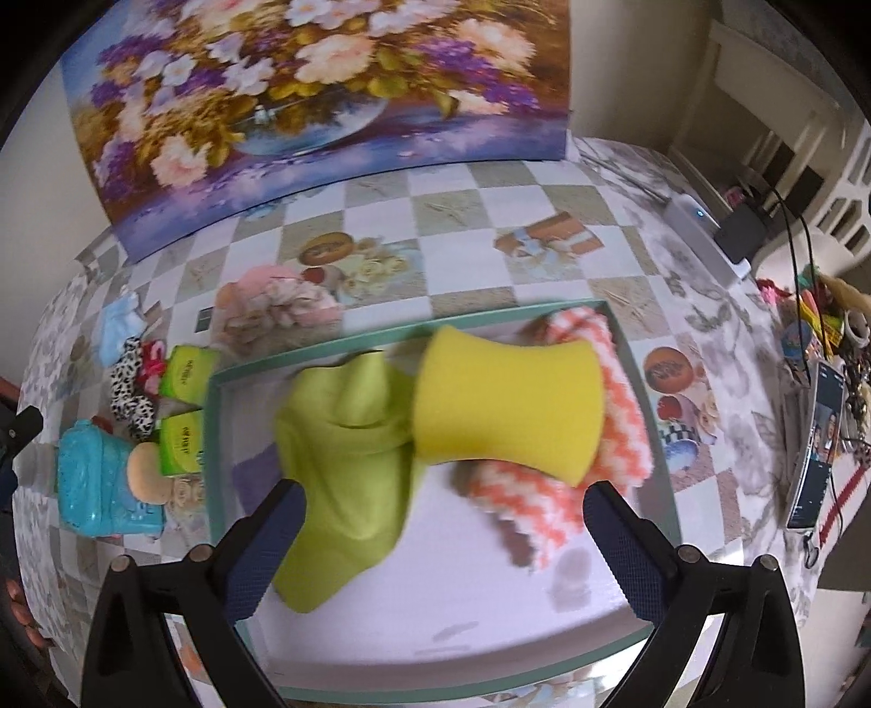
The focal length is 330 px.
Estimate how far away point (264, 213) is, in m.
0.299
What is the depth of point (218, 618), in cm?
4.3
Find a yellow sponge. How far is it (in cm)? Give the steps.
Position in the image: (531, 407)
Opposite edges: (416, 391), (603, 416)
Span in pixels = √((603 - 416)² + (416 - 391)²) = 189 px
Actual span ≈ 9.9 cm
Distance = focal length × actual span / span in pixels = 330 × 9.9 / 189 = 17.3 cm
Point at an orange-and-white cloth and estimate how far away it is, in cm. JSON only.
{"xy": [543, 507], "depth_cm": 16.7}
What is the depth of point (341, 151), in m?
0.279
